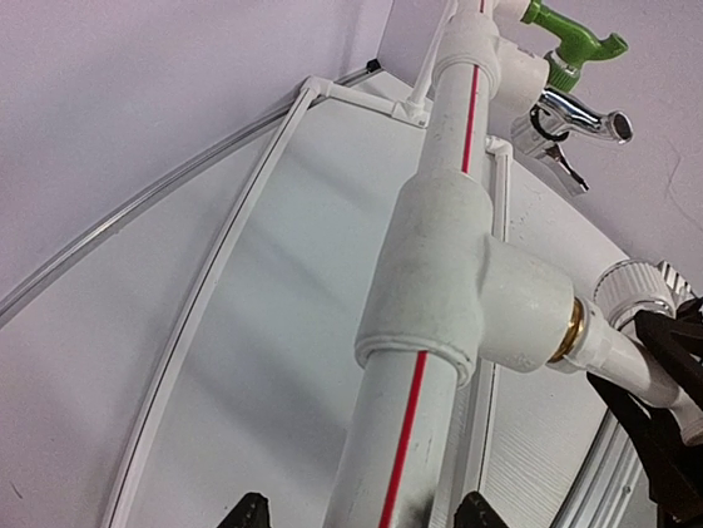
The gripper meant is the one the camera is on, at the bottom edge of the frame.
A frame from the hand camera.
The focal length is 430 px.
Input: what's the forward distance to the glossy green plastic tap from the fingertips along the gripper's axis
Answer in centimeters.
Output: 29.7cm
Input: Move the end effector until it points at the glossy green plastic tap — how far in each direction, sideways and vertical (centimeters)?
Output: right by 18.3cm / up by 15.2cm
